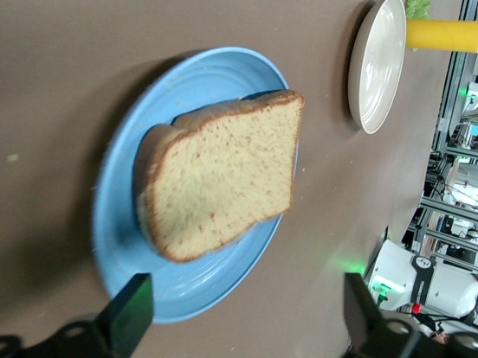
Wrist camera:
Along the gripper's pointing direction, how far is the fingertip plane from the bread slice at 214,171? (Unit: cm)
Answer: 7.7cm along the approach axis.
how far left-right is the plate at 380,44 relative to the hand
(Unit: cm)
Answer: Looks like 17.1cm right.
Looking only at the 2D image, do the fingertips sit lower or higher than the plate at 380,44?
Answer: In the 2D image, the fingertips appear lower than the plate at 380,44.
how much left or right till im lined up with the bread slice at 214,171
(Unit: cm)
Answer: It's 2.9cm left.
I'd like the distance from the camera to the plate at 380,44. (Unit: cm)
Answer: About 48.8cm.
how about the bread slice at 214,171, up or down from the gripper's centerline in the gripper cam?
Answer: It has to go up to point at the bread slice at 214,171.
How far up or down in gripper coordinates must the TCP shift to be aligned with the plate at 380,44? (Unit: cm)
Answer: For the arm to point straight at the plate at 380,44, its up/down shift in the tool frame is 19.4cm up.
